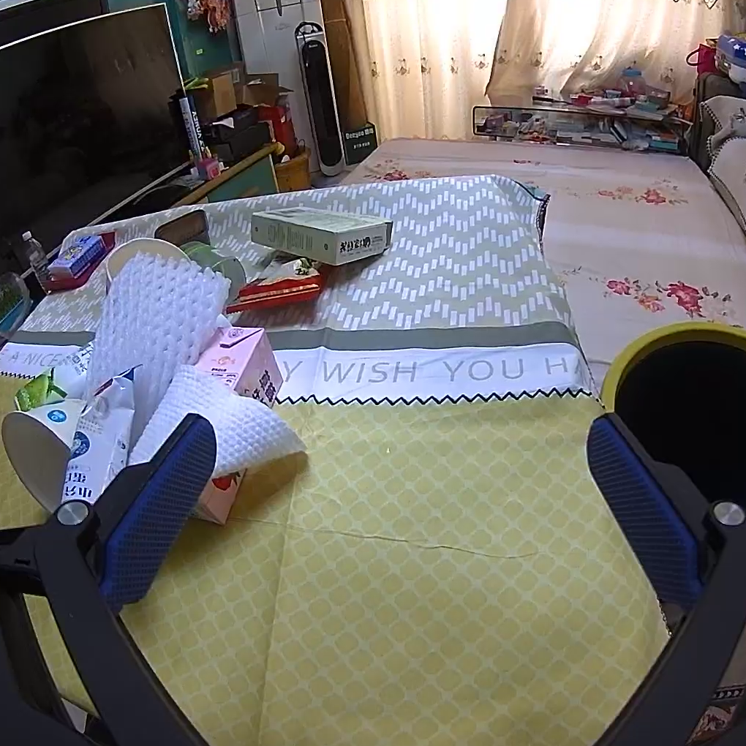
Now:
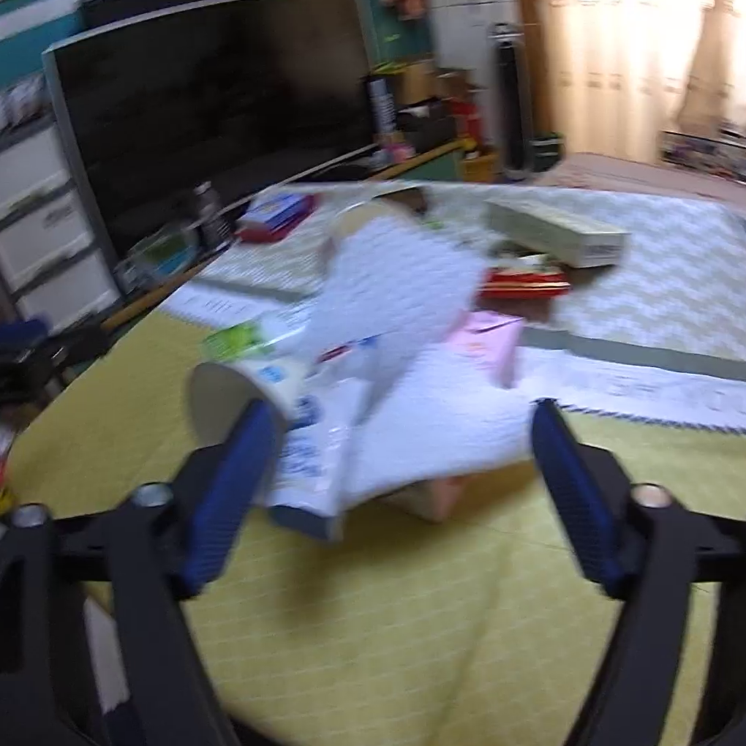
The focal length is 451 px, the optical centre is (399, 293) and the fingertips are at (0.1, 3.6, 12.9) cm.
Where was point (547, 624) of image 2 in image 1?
[330, 603]
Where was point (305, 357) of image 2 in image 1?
[86, 396]
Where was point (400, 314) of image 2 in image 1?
[156, 343]
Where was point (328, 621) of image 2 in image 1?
[153, 625]
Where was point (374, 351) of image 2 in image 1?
[133, 381]
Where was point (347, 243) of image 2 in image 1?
[113, 285]
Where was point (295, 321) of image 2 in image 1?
[83, 363]
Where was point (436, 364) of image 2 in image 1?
[186, 384]
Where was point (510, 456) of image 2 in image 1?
[252, 457]
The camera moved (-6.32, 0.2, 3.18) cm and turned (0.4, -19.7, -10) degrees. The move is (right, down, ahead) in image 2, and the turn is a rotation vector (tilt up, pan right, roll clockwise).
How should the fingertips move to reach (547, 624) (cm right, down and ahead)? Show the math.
In image 1: (330, 603)
Lens distortion: too large to triangulate
Depth by eye ≈ 15.2 cm
Right of the camera ≈ 6.6 cm
Down from the camera ≈ 14.8 cm
From the fingertips = (right, down, depth) - fingertips = (6.6, 14.8, 15.2) - (0.1, 3.6, 12.9) = (6.5, 11.2, 2.3) cm
Would the fingertips close on that exact spot? no
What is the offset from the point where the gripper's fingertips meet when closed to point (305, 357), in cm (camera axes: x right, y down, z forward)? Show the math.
In image 1: (86, 396)
Lens distortion: too large to triangulate
Depth by eye ≈ 26.4 cm
Right of the camera ≈ -5.7 cm
Down from the camera ≈ 3.8 cm
From the fingertips = (right, down, depth) - fingertips = (-5.7, 3.8, 26.4) - (0.1, 3.6, 12.9) = (-5.8, 0.2, 13.5) cm
Would the fingertips close on that exact spot? no
